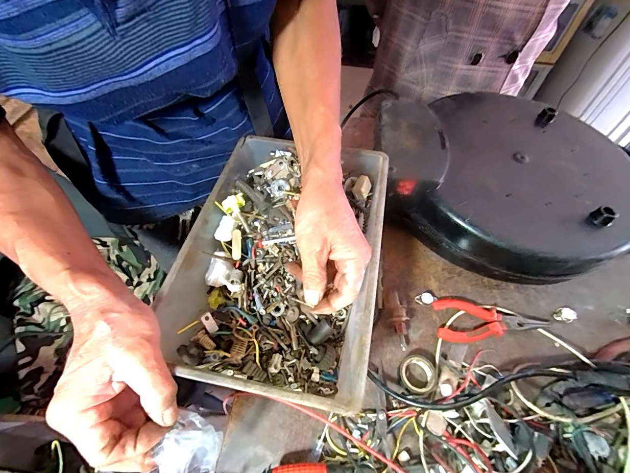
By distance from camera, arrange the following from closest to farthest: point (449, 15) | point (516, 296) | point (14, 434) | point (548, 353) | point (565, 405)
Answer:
point (565, 405) < point (548, 353) < point (516, 296) < point (449, 15) < point (14, 434)

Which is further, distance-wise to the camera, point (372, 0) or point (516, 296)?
point (372, 0)

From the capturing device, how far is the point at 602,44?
3.910 feet

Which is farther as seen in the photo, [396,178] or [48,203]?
[396,178]

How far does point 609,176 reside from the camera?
0.404 metres

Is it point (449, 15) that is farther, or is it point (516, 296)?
point (449, 15)

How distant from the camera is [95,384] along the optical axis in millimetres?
204

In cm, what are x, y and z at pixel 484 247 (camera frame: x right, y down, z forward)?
(21.3, 1.4, 36.5)

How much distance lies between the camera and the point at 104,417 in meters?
0.207

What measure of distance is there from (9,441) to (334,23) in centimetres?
115.4

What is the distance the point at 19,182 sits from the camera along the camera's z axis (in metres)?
0.279

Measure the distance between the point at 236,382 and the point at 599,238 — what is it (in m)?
0.445

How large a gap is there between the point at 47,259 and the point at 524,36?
33.19 inches

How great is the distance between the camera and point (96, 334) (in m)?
0.218

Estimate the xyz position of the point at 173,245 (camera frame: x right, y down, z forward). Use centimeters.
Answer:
(-22.4, 1.5, 46.3)

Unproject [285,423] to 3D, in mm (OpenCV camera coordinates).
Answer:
(-34, 216, 337)

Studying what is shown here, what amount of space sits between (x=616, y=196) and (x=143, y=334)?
57.0cm

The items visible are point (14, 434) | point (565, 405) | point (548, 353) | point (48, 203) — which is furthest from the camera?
point (14, 434)

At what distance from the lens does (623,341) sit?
15.01 inches

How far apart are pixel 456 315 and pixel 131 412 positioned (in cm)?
39.2

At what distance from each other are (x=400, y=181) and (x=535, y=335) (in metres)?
0.276

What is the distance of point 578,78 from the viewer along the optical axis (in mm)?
1290

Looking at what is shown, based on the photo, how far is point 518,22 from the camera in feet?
1.861
